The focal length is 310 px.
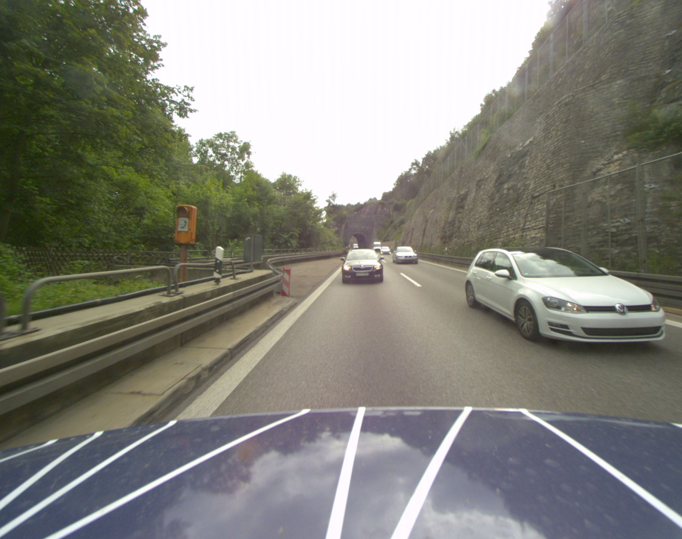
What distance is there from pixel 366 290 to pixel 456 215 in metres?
18.8

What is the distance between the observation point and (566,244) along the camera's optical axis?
12.3 m

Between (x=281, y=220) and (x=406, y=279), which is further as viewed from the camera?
(x=281, y=220)

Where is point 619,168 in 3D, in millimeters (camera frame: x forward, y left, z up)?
(11088, -10715, 3850)

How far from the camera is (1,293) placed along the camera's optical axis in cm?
527

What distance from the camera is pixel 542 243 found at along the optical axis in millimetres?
13364

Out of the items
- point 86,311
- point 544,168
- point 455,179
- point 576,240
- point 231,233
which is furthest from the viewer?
point 455,179

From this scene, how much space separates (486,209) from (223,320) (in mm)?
20424

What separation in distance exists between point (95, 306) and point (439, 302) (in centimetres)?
782

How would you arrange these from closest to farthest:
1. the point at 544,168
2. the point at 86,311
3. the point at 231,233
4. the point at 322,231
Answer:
the point at 86,311
the point at 544,168
the point at 231,233
the point at 322,231

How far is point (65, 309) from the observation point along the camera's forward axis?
5558 mm

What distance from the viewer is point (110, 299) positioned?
671 centimetres

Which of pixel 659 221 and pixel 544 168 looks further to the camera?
pixel 544 168

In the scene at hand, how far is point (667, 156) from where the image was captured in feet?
33.6

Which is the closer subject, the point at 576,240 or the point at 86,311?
the point at 86,311

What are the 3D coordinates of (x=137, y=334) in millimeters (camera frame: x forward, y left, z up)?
(3744, 2251, -715)

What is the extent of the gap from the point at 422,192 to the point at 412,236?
8435 mm

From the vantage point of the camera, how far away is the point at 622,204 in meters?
10.8

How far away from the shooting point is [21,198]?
8.54m

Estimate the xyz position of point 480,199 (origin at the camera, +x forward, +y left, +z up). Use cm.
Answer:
(2263, -1052, 527)

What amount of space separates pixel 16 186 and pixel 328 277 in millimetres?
11859

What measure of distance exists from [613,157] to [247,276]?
48.1 ft

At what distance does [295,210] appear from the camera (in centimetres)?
3579
